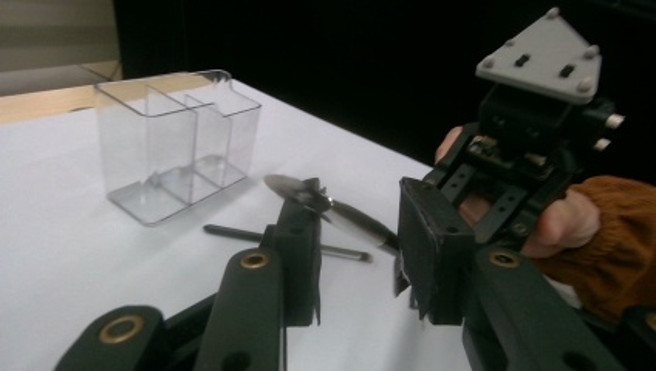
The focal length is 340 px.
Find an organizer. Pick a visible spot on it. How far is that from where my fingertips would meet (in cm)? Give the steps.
Where the fingertips would meet: at (357, 208), depth: about 11.4 cm
Organizer: at (178, 121), depth: about 24.7 cm
Ahead = object depth - fingertip depth = 24.7 - 11.4 = 13.3 cm
Right of the fingertips: about -12.0 cm
Down from the fingertips: about -5.5 cm
Total distance = sqrt(ahead^2 + right^2 + down^2) = sqrt(13.3^2 + (-12.0)^2 + (-5.5)^2) = 18.7 cm
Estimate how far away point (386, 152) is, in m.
0.535
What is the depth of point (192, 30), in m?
1.107
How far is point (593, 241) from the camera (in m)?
0.240
